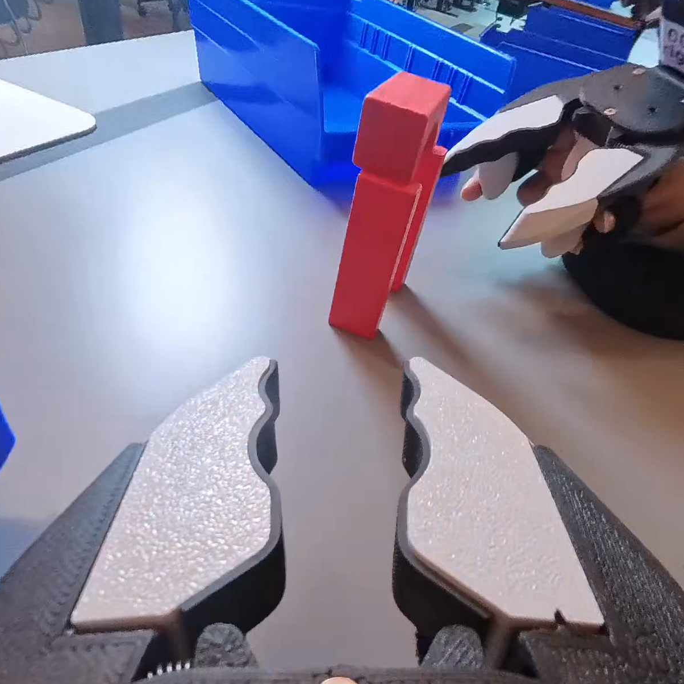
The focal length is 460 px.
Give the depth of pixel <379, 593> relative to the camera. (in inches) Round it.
7

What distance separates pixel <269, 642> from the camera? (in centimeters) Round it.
15

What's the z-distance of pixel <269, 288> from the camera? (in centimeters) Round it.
30

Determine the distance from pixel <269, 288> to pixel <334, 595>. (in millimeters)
193

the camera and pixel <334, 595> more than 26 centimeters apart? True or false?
False.

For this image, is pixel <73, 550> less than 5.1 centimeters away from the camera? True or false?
False.

